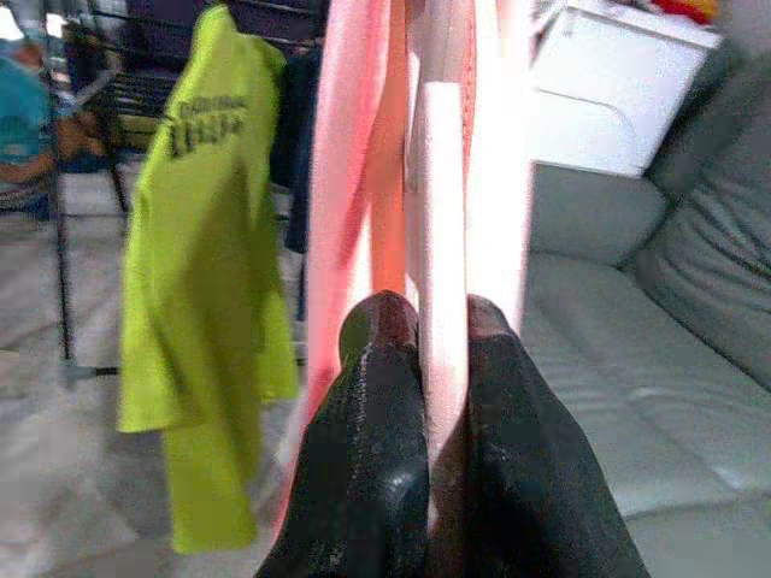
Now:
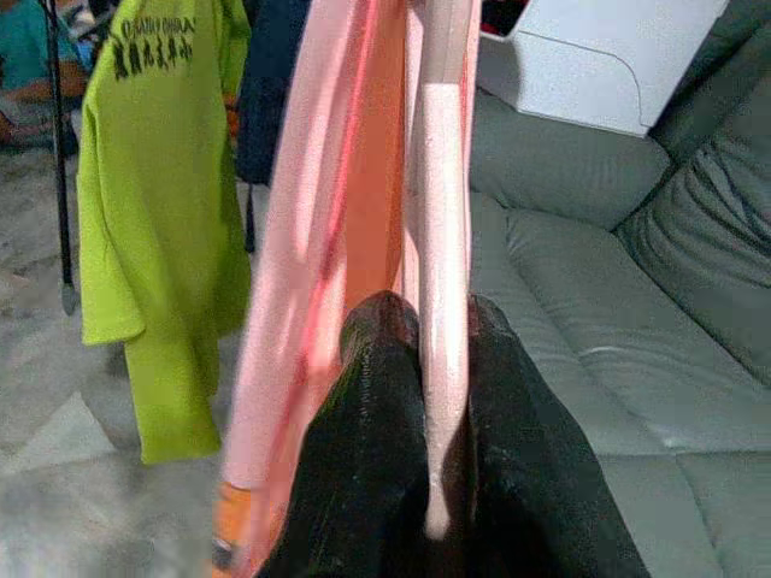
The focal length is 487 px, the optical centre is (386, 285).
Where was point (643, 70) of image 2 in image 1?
[635, 116]
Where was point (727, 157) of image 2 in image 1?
[724, 193]
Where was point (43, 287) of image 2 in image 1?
[36, 362]
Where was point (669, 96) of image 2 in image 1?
[658, 139]
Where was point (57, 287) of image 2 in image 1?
[51, 361]
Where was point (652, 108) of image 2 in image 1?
[645, 151]
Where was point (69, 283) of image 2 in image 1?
[68, 358]
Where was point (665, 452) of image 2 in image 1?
[735, 494]
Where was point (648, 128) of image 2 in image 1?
[643, 169]
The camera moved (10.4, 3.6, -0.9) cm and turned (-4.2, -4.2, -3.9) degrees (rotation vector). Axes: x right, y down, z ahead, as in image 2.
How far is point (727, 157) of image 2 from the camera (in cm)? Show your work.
Same point in image 1: (724, 193)
Lens distortion: small
Corrected for the turn = (724, 193) rotated by (4.2, 4.2, 3.9) degrees = (793, 175)
Parallax in x = 793 - 727 = 66 px
Pixels from centre = 793 - 386 = 407 px
Depth = (focal length * move right - pixels from centre * move ahead) / parallax = (487 * 10.4 - 407 * (-0.9)) / 66 = (5064.8 - (-366.3)) / 66 = 5431.1 / 66 = 82.3 cm
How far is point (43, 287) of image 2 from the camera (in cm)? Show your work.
Same point in image 1: (36, 362)
Lens distortion: small
Corrected for the turn = (36, 362) rotated by (4.2, 4.2, 3.9) degrees = (87, 302)
Parallax in x = 87 - 43 = 44 px
Pixels from centre = 87 - 386 = -299 px
Depth = (focal length * move right - pixels from centre * move ahead) / parallax = (487 * 10.4 - (-299) * (-0.9)) / 44 = (5064.8 - 269.1) / 44 = 4795.7 / 44 = 109.0 cm
